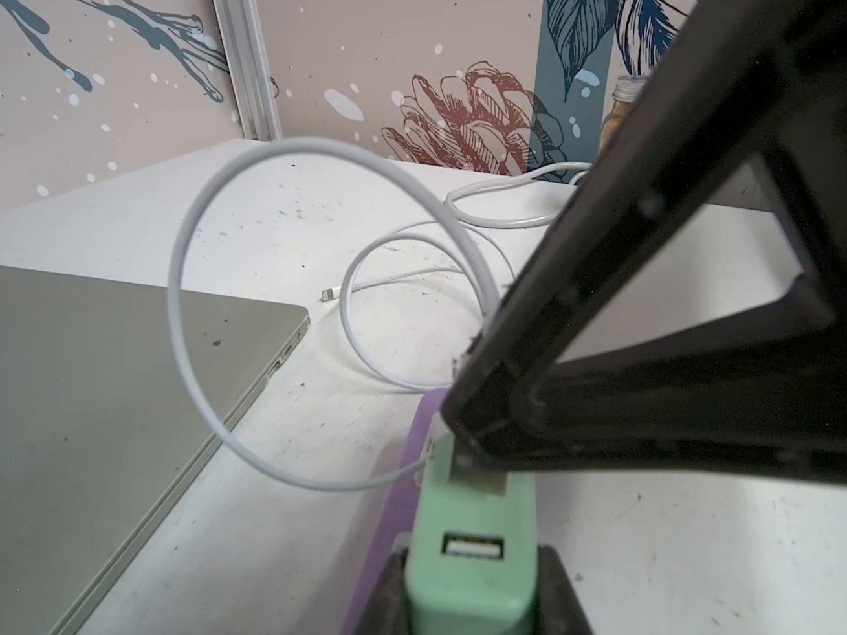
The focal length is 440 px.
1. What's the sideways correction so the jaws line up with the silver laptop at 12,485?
170mm left.
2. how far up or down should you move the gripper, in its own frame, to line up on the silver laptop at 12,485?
38mm down.
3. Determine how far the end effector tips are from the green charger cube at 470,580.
20mm.
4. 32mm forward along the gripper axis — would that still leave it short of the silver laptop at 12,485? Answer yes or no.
Yes.
